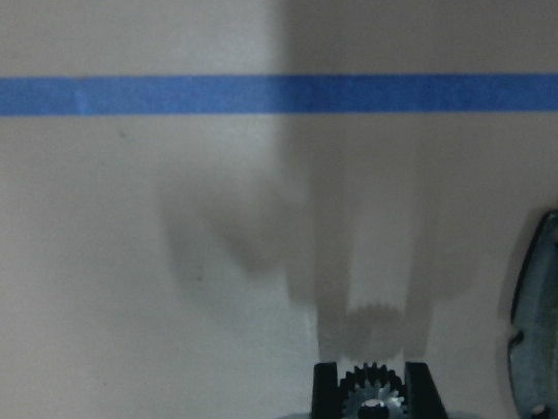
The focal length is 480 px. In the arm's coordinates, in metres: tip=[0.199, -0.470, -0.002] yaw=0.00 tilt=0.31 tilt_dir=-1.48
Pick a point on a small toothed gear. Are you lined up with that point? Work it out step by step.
Small toothed gear: pixel (370, 414)
Going straight down, the gripper lands at: (370, 392)
Offset right in the image ~ -0.001 m
Offset up in the image ~ 0.001 m
Image right, in the arm's axes = (cos(yaw), sin(yaw)) = (cos(0.00), sin(0.00)) = (1.000, 0.000)
Image up, in the arm's axes = (-sin(yaw), cos(yaw)) = (0.000, 1.000)
Move = offset right * image right + offset up * image up = -0.001 * (1.000, 0.000) + 0.001 * (0.000, 1.000) = (-0.001, 0.001) m
Goal = tip + move = (0.199, -0.470) + (-0.001, 0.001) = (0.198, -0.469) m
Distance to move = sqrt((-0.001)**2 + 0.001**2) = 0.001 m
Lined up (within 0.02 m)? 0.001 < 0.02, so yes
